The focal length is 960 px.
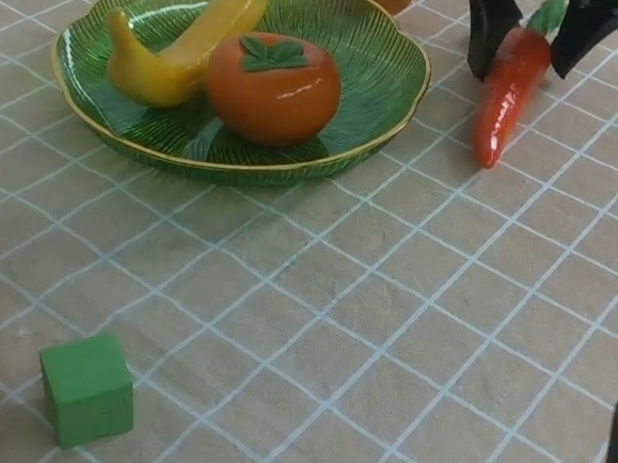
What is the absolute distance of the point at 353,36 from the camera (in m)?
0.70

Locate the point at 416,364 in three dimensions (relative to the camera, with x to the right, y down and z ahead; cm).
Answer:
(5.8, 7.2, 52.2)

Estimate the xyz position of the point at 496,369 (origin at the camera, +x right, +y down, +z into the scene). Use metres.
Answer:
(0.102, 0.075, 0.525)

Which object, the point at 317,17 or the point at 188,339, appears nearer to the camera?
the point at 188,339

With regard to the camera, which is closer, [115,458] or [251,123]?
[115,458]

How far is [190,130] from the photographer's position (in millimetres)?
635

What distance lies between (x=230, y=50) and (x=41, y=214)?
0.511 ft

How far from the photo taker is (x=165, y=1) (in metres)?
0.71

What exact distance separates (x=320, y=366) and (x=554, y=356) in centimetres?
13.1

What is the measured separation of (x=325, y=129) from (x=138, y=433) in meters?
0.27

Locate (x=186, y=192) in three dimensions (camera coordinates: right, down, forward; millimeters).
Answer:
(-79, -25, 618)

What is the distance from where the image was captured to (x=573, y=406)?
0.51 meters

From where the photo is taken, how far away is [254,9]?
0.69 meters

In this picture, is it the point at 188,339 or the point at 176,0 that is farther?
the point at 176,0

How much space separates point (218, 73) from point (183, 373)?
7.92 inches

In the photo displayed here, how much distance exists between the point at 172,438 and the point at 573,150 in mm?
374

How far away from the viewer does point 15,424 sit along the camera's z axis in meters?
0.47

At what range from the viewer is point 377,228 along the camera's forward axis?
0.61 meters

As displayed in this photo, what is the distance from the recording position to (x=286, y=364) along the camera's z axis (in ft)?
1.69

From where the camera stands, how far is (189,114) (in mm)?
646

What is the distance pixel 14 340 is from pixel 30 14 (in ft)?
1.19
